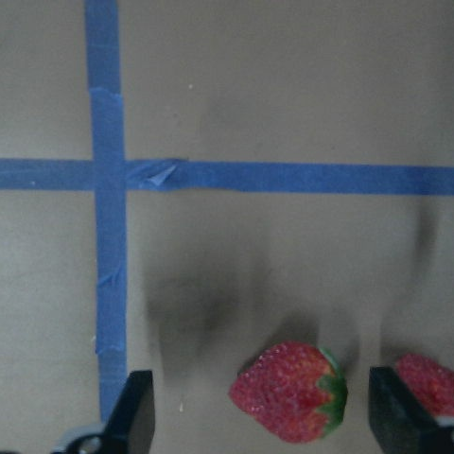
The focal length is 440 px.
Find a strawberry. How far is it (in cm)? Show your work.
Pixel: (293, 390)
Edges: (263, 425), (331, 357)
Span in pixels = sqrt((331 - 263)^2 + (425 - 357)^2) = 96 px
Real span ≈ 3.2 cm
Distance = focal length * real span / span in pixels = 440 * 3.2 / 96 = 14.7 cm
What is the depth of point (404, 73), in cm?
14.3
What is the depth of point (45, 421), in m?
0.161
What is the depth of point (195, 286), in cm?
15.4
